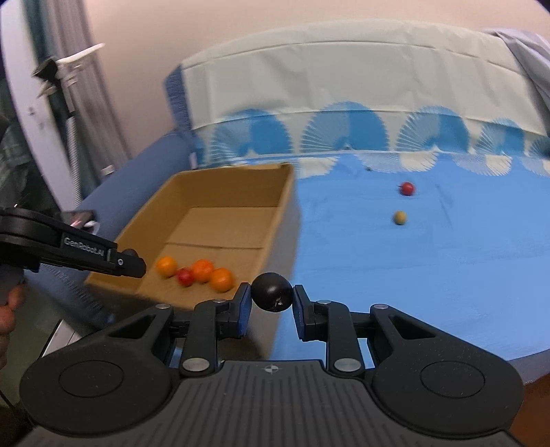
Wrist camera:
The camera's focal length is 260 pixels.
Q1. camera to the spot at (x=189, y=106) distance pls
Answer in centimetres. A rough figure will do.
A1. 76 centimetres from the camera.

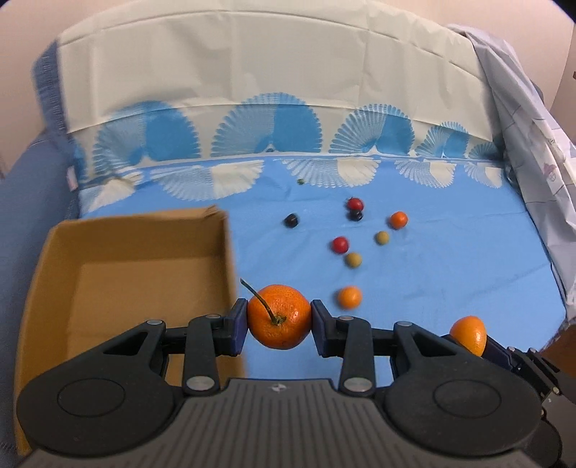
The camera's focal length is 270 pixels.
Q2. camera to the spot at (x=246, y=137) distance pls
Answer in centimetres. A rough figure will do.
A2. 59 centimetres from the camera.

